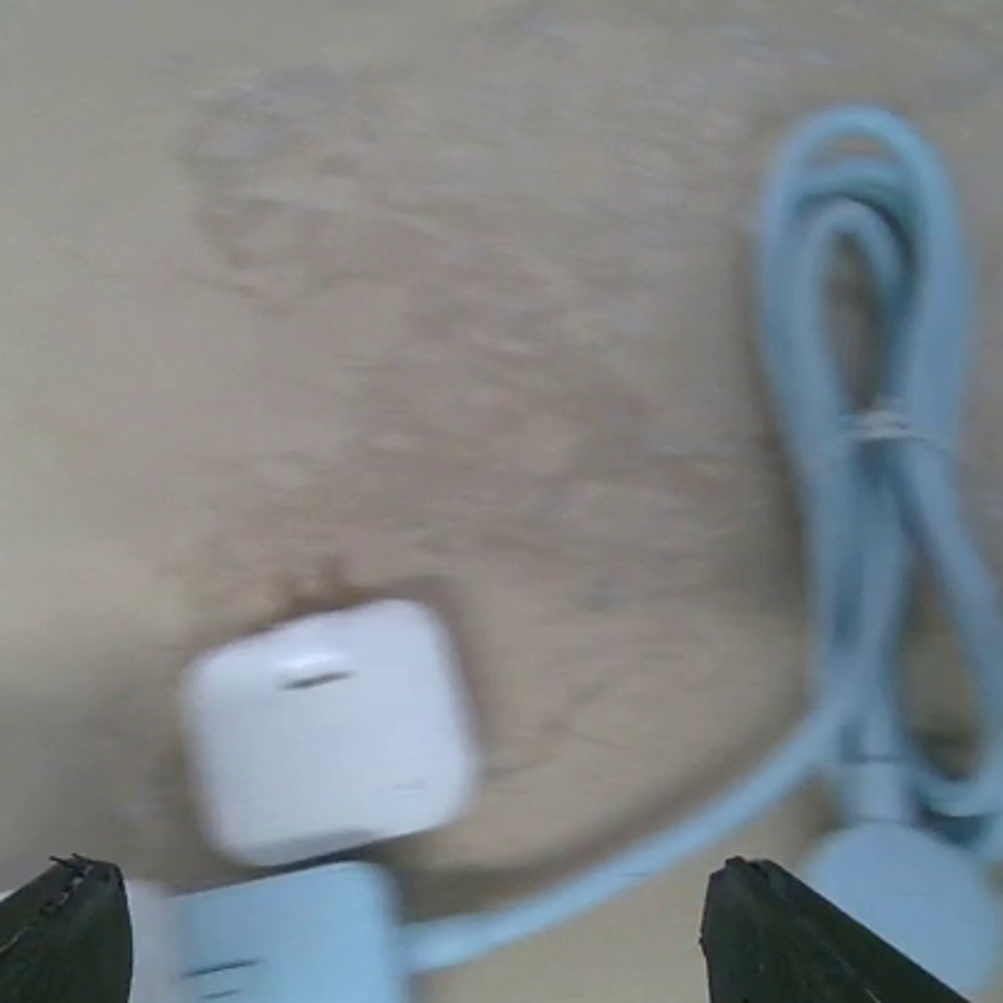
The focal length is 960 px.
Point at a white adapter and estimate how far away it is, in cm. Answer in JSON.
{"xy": [329, 729], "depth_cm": 23.0}
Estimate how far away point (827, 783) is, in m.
0.21
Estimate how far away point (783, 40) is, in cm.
27.8
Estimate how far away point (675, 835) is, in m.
0.22
